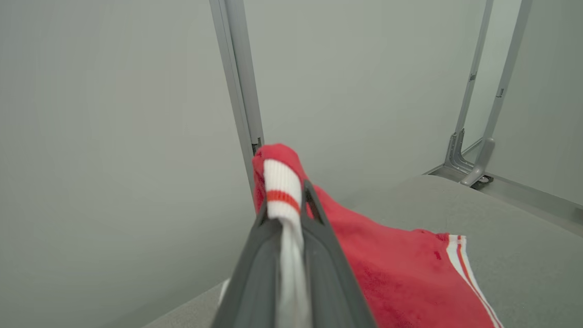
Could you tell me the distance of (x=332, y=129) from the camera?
0.785 metres

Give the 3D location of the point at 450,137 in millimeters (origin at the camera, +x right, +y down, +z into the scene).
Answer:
(756, -124, 1179)

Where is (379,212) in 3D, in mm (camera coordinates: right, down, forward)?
(199, 109, 566)

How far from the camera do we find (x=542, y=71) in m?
0.824

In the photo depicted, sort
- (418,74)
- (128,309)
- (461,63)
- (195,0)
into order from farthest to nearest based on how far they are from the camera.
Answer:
(461,63), (418,74), (128,309), (195,0)

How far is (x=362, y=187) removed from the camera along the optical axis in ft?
3.224

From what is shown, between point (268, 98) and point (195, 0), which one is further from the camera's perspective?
point (268, 98)

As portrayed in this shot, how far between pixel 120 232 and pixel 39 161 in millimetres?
205

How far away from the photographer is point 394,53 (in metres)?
0.789

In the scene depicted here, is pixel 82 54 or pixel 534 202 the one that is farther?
pixel 534 202

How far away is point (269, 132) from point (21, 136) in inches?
18.60

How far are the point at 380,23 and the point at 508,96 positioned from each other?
0.640m

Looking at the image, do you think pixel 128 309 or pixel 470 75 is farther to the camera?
pixel 470 75

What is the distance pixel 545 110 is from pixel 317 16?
0.892m

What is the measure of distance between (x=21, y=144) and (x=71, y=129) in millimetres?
75

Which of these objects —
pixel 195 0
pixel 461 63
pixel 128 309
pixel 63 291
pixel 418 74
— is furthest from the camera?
pixel 461 63

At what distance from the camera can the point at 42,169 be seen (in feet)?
1.431

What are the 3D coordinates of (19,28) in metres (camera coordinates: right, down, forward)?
(-0.399, -0.199, 0.358)

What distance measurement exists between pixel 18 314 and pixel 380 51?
1.082 m

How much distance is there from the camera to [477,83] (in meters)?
1.065

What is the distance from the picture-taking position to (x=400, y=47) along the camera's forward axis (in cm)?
79.2

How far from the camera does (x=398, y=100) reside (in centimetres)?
88.6

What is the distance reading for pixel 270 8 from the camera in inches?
21.81
